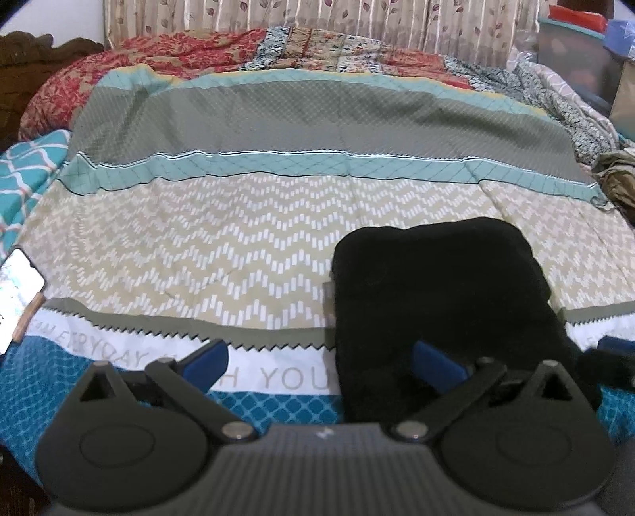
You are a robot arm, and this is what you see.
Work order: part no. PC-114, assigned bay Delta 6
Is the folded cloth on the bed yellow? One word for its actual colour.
Black
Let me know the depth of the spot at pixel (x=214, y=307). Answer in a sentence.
Its depth is about 25.6 centimeters.
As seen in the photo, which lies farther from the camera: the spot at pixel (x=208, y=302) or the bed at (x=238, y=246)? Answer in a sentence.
That would be the bed at (x=238, y=246).
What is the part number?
PC-114
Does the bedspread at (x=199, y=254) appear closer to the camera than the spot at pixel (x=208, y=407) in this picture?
no
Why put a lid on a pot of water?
A lid traps heat, so the water boils faster.
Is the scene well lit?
Yes, the bed is evenly lit and its patterns are easy to see.
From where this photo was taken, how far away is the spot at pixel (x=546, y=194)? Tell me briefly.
Depth: 43.3 centimeters.
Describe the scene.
A bed is covered with a patterned bedspread in grey, beige, white and blue bands, with red floral fabric behind it. A folded black cloth lies on the bed, and a hand holds a lit phone at the left edge. A dark gripper with blue-tipped jaws is in the foreground, and a patterned curtain hangs at the back.
